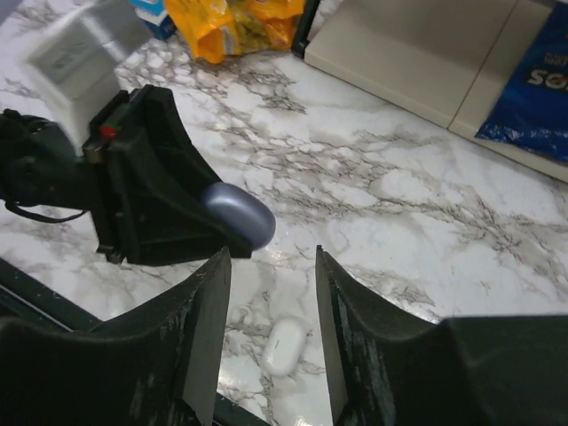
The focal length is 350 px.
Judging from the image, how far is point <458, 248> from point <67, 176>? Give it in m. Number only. 0.420
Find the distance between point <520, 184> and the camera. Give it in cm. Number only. 45.5
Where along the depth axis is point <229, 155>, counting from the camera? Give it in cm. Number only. 49.1
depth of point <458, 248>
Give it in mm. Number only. 435
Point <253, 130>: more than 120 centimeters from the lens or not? no
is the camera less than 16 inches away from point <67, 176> yes
